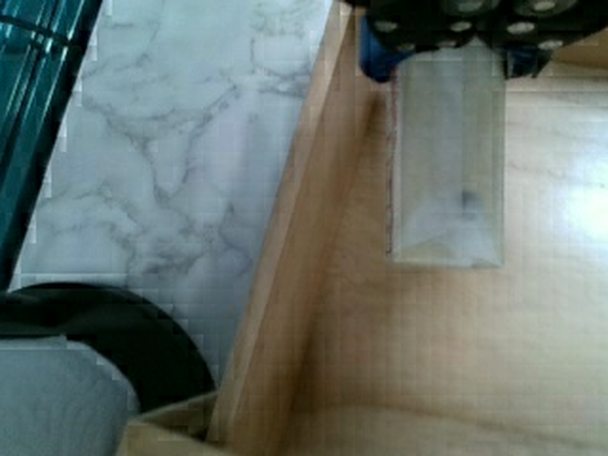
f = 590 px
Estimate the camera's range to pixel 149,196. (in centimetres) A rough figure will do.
Its depth is about 37 centimetres.
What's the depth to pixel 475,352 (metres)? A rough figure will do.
It's about 0.28 metres away.
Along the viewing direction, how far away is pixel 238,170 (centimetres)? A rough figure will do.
35 centimetres from the camera.
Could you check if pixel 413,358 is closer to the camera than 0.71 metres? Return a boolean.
True
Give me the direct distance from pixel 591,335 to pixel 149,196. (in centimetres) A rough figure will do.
Looks like 26 centimetres.
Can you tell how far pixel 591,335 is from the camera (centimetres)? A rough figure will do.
It's 27 centimetres away.
